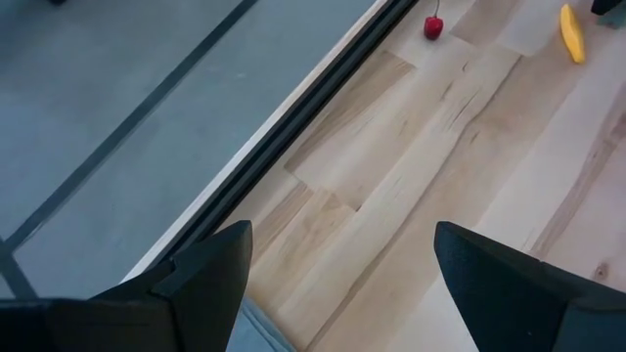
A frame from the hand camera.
**Question:** Can you tell if the spot at [201, 326] is closer to the camera than the spot at [263, 64]? Return a boolean.
**Answer:** True

**Question:** How far back from the lens is the spot at [399, 298]?
**Answer:** Approximately 26 centimetres.

**Question:** How much distance separates the camera from the spot at [30, 87]?
**Answer:** About 168 centimetres.

